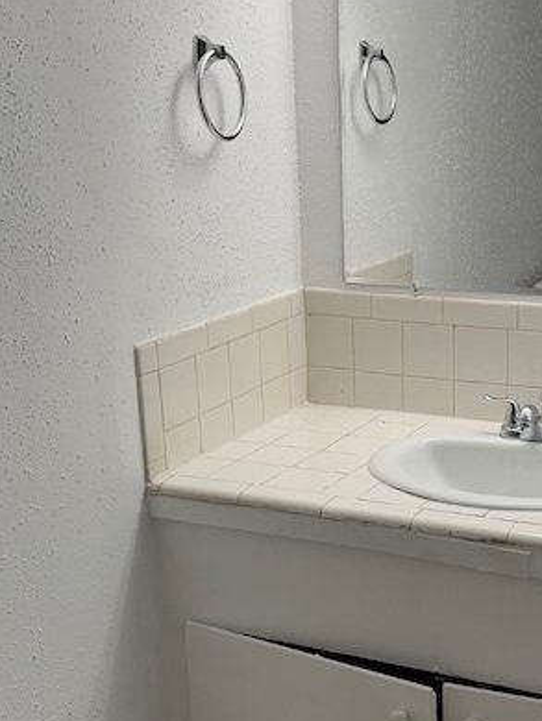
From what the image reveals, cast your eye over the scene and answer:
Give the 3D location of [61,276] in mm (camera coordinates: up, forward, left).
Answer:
(120, 1827, 300)

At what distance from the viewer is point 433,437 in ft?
7.20

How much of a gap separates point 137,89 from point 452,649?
987 mm

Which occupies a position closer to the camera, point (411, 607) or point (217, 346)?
point (411, 607)

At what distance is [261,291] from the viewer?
92.1 inches

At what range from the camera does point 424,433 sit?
7.34ft

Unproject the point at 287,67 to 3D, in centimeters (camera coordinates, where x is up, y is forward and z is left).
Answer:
(55, 235, -3)

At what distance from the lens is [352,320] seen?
2.42 meters

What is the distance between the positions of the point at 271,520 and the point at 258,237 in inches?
24.0

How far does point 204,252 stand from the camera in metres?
2.16

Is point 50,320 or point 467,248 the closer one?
point 50,320

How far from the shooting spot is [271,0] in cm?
229

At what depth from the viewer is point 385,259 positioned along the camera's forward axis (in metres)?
2.36

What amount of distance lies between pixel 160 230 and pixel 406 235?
0.52 metres

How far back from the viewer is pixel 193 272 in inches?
84.3

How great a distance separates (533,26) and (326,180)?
49cm

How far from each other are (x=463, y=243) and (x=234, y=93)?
492 mm

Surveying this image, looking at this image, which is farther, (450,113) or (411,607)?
(450,113)

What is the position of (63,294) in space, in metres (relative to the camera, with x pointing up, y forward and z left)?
(0.09, 1.83, 0.30)

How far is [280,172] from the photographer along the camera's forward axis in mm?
2360

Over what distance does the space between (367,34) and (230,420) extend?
29.4 inches
